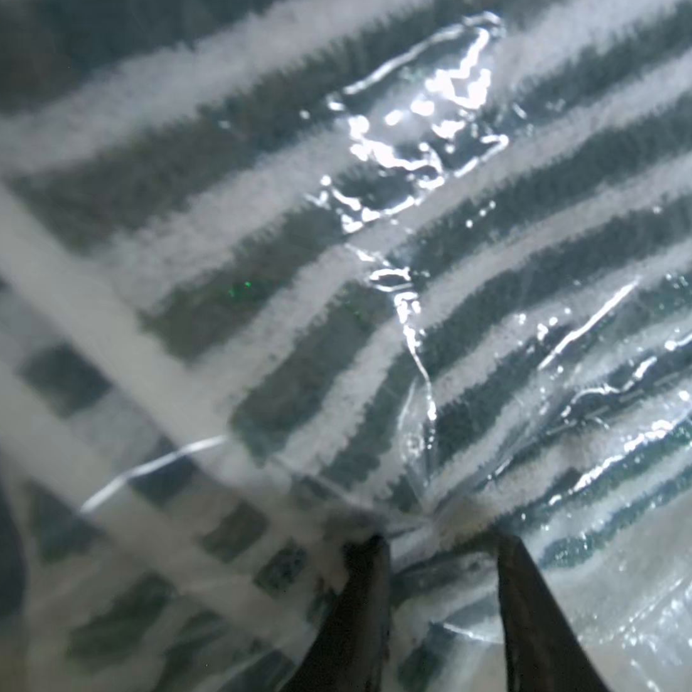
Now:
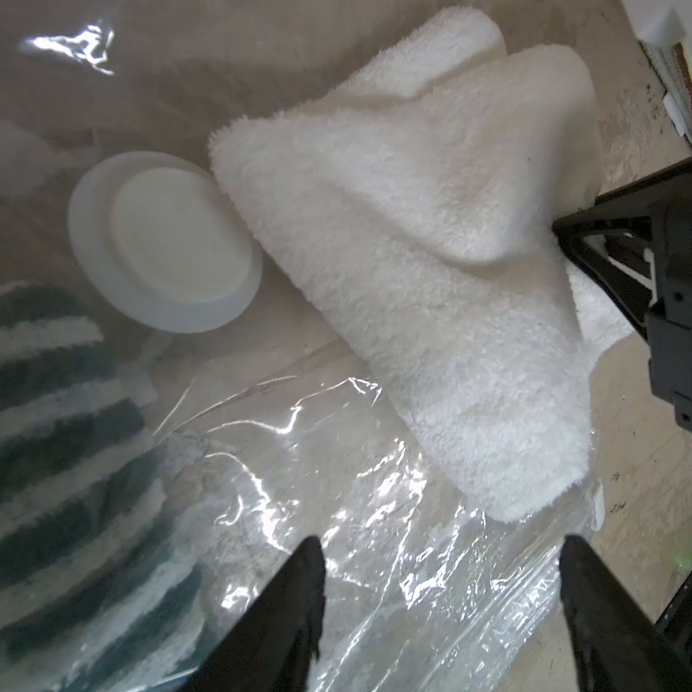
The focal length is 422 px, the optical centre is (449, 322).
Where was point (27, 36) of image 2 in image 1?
out of view
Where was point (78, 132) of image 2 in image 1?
out of view
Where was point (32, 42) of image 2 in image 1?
out of view
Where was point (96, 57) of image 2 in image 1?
out of view
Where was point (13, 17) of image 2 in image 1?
out of view
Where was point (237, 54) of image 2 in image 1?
out of view
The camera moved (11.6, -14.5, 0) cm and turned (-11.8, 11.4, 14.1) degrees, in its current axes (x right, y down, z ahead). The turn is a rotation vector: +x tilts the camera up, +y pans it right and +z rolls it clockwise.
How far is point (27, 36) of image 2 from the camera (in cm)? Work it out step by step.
Match in image 1: out of view, so can't triangulate
Estimated depth ≈ 12.5 cm
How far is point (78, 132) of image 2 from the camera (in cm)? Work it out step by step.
Match in image 1: out of view, so can't triangulate
Estimated depth ≈ 13.2 cm
